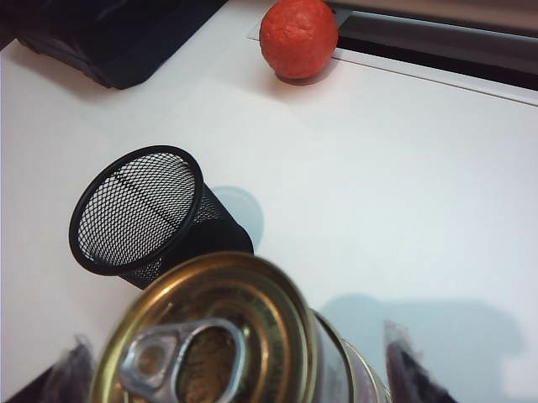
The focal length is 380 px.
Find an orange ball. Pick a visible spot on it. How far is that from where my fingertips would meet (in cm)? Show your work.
Where the fingertips would meet: at (238, 348), depth ≈ 9.6 cm
Orange ball: at (299, 29), depth ≈ 33.5 cm
Forward = object depth − fingertip depth = 33.5 − 9.6 = 23.9 cm
Right of the fingertips ≈ 3.1 cm
Down from the fingertips ≈ -18.6 cm
Total distance = √(forward² + right² + down²) = √(23.9² + 3.1² + (-18.6)²) = 30.4 cm
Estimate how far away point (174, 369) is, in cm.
8.4
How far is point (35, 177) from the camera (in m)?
0.45
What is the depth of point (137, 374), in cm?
8.7
